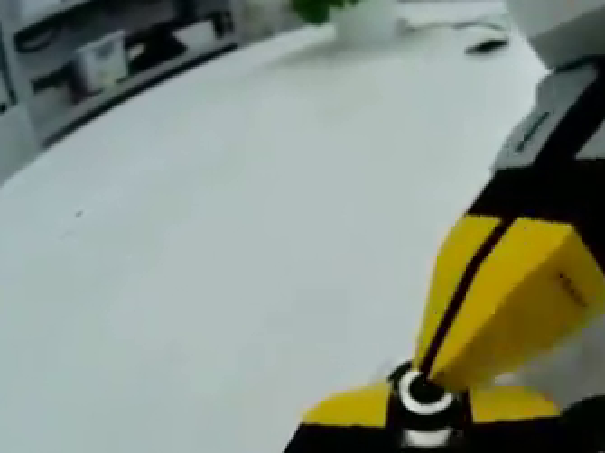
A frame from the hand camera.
[request] Please report the distance between the lens and the small wheel at pixel (425, 394).
[reply] 11.5 centimeters
[request] Depth of the spot at pixel (105, 273) from the viewer?
[reply] 27.2 centimeters
[request] How far are the small wheel at pixel (425, 394) and the spot at pixel (284, 262) from each other?
[reply] 12.6 centimeters
[request] Let me know the depth of the spot at pixel (564, 387).
[reply] 11.2 centimeters
[request] What distance is the spot at pixel (446, 381) from the camera at?
[reply] 8.5 centimeters
[request] Which is further off, the spot at pixel (385, 101) or the spot at pixel (120, 291)?
[reply] The spot at pixel (385, 101)
[request] How far from the camera would you say the spot at pixel (284, 262) is?
[reply] 22.6 centimeters
